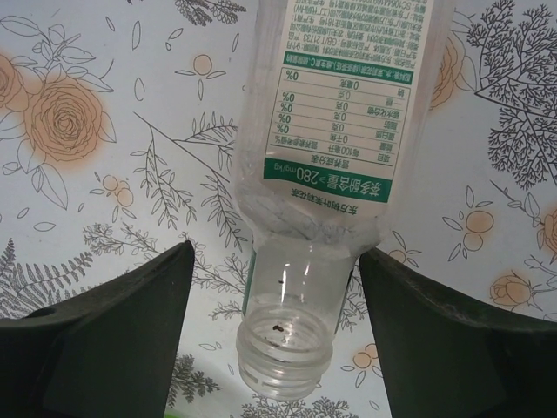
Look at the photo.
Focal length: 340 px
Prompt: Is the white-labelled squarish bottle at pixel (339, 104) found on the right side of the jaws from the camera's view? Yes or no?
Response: yes

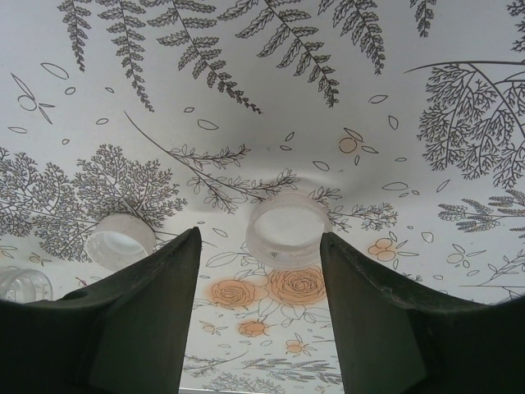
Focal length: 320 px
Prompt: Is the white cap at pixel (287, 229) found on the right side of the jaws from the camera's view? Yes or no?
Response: yes

